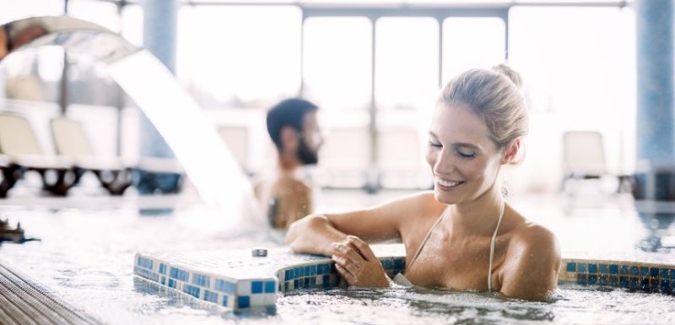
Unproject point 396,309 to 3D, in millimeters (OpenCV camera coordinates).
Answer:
(142, 356, 1713)

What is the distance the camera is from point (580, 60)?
10.2 meters

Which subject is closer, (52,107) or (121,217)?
(121,217)

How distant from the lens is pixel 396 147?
34.1 feet

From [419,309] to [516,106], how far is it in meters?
0.59

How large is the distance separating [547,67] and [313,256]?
8.82 meters

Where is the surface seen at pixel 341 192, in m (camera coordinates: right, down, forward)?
(0.06, 0.46, 10.77)

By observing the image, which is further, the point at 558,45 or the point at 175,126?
the point at 558,45

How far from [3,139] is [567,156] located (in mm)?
7177

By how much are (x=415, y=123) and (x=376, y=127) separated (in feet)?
2.41

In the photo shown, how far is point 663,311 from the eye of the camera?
6.19 ft

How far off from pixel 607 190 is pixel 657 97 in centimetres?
317

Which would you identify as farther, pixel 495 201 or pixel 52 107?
pixel 52 107

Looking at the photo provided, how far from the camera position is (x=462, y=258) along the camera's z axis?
208 cm

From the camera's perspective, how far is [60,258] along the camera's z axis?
264 cm

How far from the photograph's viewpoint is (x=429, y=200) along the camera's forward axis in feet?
7.54

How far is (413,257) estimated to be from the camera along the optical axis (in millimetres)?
2252

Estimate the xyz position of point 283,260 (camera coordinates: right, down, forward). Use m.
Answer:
(-0.16, 0.29, 2.07)

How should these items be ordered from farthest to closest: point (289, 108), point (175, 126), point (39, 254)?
1. point (175, 126)
2. point (289, 108)
3. point (39, 254)

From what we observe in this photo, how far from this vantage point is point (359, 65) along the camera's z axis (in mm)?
10406

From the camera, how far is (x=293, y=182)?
4.09 metres

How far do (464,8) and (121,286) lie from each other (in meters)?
9.15

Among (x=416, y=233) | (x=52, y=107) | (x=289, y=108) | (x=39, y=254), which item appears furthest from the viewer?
(x=52, y=107)
